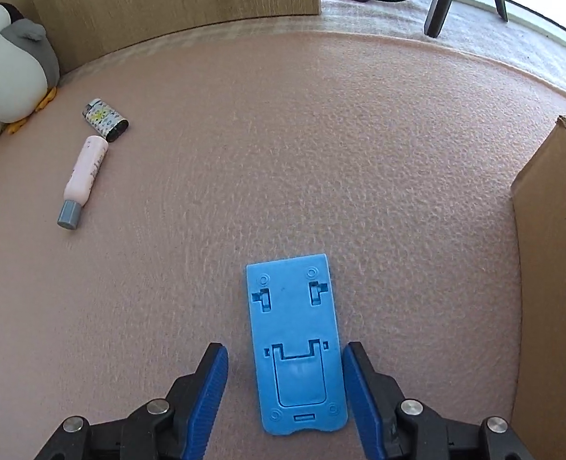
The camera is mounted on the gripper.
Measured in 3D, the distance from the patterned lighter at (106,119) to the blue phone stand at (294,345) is 22.5 cm.
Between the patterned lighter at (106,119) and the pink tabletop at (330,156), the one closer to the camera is the pink tabletop.
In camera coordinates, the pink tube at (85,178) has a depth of 17.3 cm.
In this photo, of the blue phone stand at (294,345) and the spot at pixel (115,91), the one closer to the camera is the blue phone stand at (294,345).
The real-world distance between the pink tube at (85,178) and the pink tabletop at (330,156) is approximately 16.4 cm.
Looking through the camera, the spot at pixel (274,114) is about 18.2 cm away.
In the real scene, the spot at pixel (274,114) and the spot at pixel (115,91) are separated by 18.7 cm, point to point.
